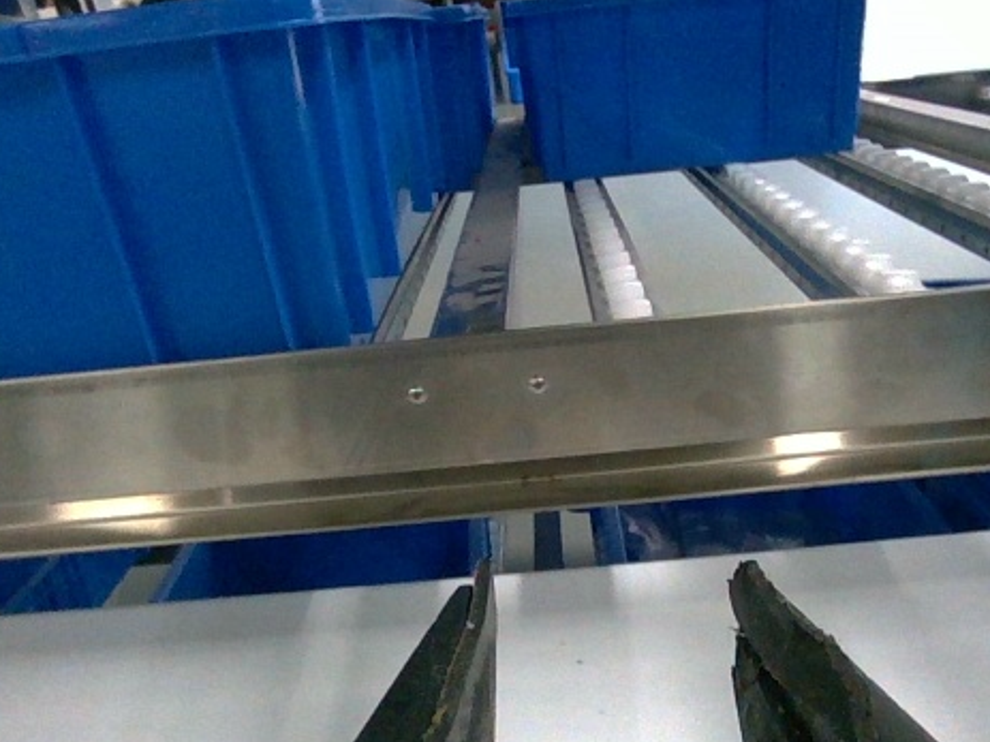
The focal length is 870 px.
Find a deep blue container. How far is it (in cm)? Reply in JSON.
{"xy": [612, 107], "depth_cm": 84.5}
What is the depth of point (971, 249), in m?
0.641
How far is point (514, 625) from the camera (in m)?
0.486
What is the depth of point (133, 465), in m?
0.421
